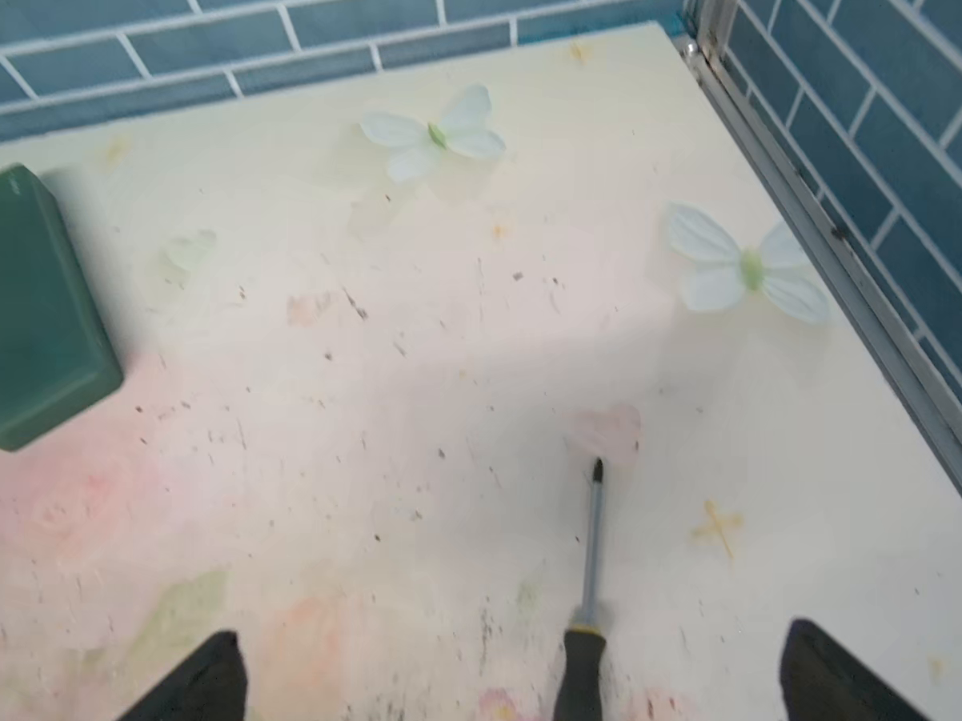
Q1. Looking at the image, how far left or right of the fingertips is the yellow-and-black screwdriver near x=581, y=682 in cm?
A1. right: 3.1

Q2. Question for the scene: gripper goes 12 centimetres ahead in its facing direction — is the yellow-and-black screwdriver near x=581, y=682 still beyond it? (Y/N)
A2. N

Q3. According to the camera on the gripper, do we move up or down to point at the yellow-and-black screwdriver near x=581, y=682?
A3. down

